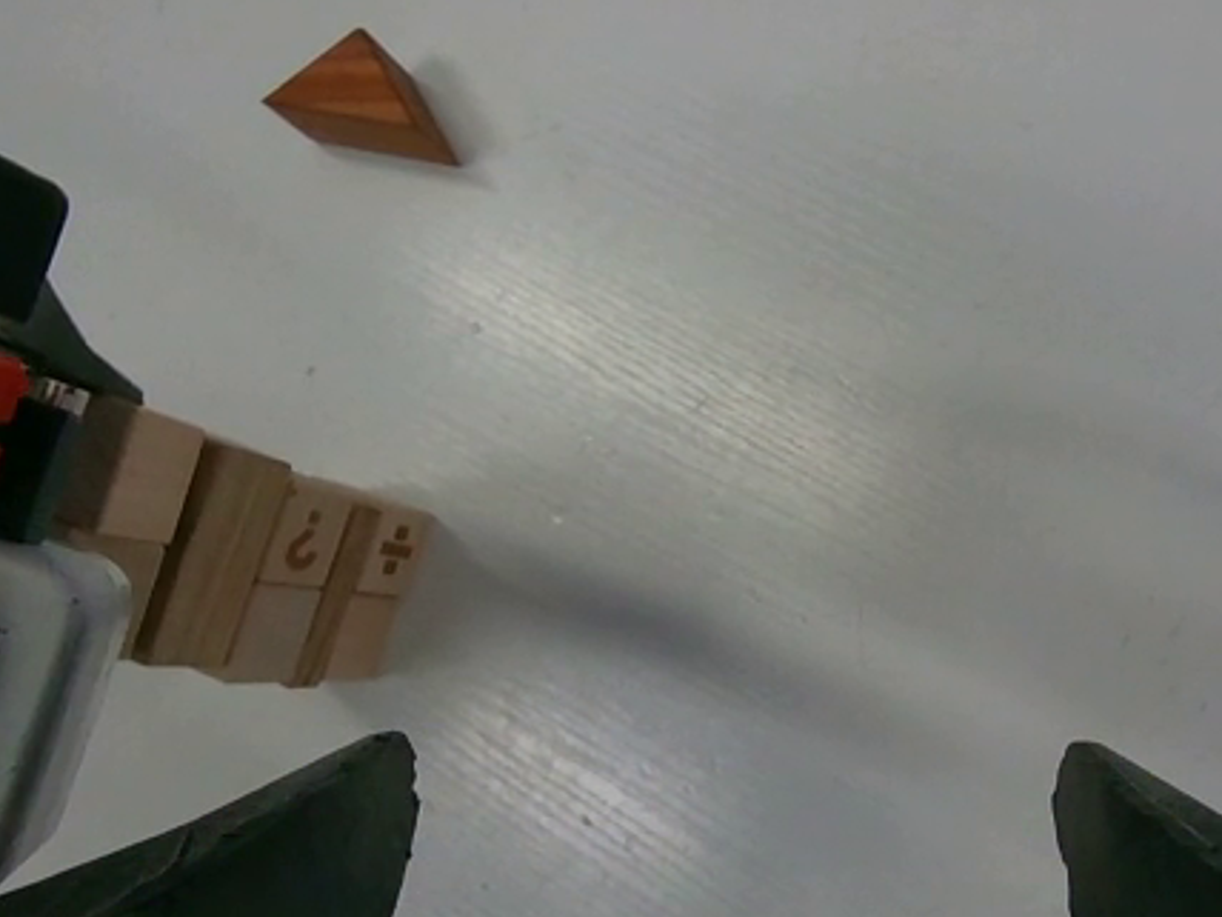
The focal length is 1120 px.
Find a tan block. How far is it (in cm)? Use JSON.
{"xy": [135, 452], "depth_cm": 25.2}
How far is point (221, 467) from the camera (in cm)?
27.8
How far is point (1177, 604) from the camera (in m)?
0.324
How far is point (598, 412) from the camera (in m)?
0.365
